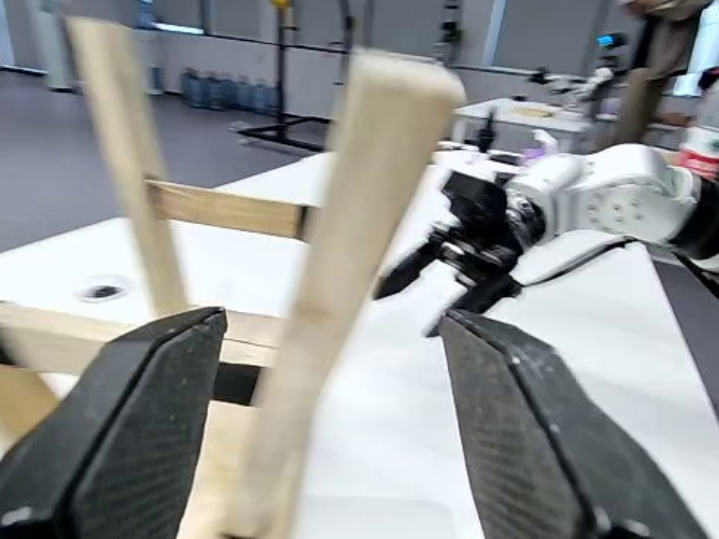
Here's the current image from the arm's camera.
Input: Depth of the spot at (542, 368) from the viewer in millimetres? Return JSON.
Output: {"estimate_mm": 68}
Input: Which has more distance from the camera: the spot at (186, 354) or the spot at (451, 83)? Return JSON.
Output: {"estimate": "spot at (451, 83)"}
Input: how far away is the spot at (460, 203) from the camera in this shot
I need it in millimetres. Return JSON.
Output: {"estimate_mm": 333}
